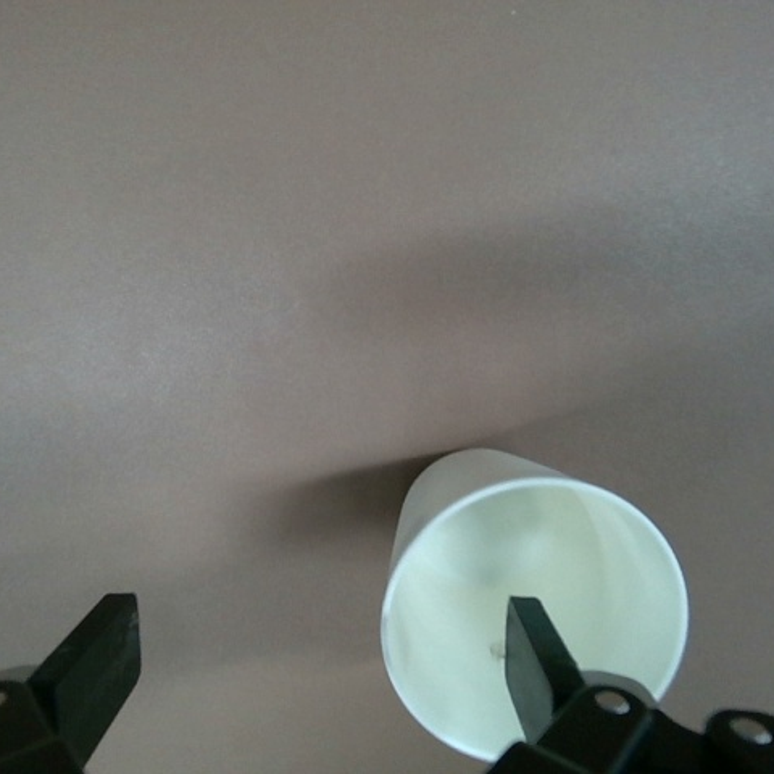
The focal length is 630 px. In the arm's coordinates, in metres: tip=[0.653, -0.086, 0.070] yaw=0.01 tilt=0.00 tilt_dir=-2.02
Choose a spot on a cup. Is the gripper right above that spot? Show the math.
Cup: pixel (494, 528)
Where the gripper would land: (335, 538)
Offset right in the image ~ 0.060 m
Offset up in the image ~ 0.004 m
Image right, in the arm's axes = (cos(yaw), sin(yaw)) = (cos(0.01), sin(0.01)) = (1.000, 0.010)
Image up, in the arm's axes = (-sin(yaw), cos(yaw)) = (-0.010, 1.000)
Move = offset right * image right + offset up * image up = 0.060 * (1.000, 0.010) + 0.004 * (-0.010, 1.000) = (0.060, 0.005) m
New position = tip + move = (0.653, -0.086) + (0.060, 0.005) = (0.713, -0.081) m
Length of the move = sqrt(0.060**2 + 0.005**2) = 0.060 m
Lined up (within 0.02 m)? 0.060 >= 0.02, so no
